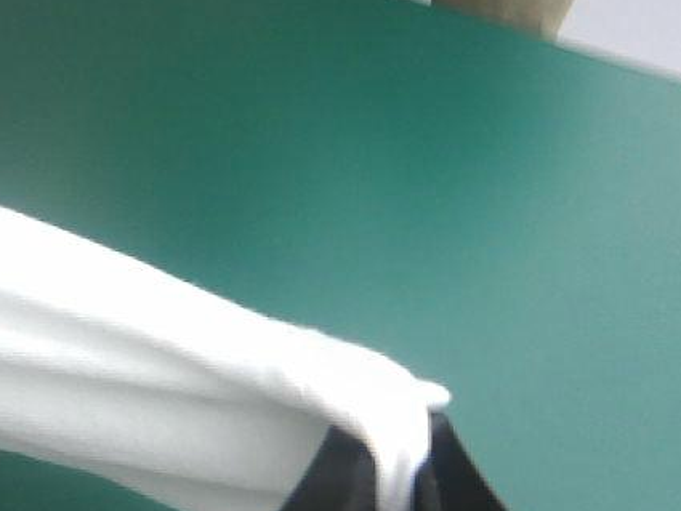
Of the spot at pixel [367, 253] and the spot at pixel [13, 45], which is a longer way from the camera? the spot at pixel [13, 45]
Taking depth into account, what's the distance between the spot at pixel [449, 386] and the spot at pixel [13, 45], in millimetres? 382 mm
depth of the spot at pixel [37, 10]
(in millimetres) 587 mm
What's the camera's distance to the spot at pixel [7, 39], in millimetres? 572 mm
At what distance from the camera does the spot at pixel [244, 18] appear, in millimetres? 592 mm
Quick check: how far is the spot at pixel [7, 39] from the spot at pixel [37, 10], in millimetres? 33 mm
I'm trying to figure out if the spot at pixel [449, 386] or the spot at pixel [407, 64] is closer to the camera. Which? the spot at pixel [449, 386]
